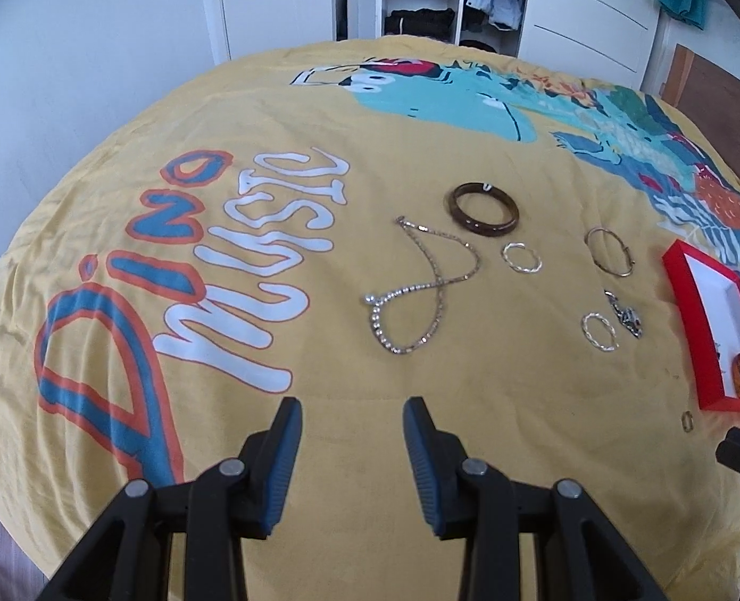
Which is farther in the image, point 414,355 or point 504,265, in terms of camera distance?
point 504,265

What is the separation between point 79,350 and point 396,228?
0.966 feet

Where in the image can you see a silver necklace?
(422,292)

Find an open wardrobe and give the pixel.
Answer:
[426, 0]

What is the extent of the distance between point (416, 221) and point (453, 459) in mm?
241

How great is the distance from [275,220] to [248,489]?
9.72 inches

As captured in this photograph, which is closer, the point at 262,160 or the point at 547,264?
the point at 547,264

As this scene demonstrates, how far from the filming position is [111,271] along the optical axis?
237 millimetres

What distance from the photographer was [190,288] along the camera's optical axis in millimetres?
225

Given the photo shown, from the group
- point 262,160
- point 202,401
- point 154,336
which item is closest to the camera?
point 202,401

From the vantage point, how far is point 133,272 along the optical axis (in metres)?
0.234

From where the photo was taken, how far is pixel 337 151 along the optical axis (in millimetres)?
359

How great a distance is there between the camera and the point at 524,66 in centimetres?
85.3

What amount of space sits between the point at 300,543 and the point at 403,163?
0.365 m

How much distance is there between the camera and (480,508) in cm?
6.0

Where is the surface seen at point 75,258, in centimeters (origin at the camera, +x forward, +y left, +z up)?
(25.4, 32.8, 5.5)

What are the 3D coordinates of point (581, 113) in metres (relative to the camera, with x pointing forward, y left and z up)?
(0.587, -0.528, 0.472)

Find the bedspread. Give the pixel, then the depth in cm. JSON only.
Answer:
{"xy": [250, 164], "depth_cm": 33.8}

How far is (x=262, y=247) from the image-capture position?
0.839 feet

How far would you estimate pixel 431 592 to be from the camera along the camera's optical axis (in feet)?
0.384

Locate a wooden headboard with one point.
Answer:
(718, 89)
